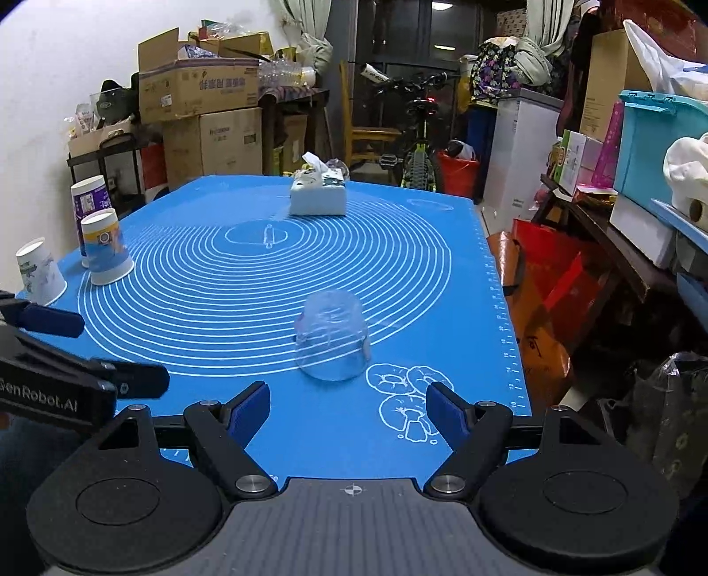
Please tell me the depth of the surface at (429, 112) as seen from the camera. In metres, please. 1.008
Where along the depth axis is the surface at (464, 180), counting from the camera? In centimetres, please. 203.3
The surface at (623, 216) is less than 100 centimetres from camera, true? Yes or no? Yes.
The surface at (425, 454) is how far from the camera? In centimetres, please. 20.1
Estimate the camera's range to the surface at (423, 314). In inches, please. 12.9
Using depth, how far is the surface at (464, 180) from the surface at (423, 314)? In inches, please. 80.5
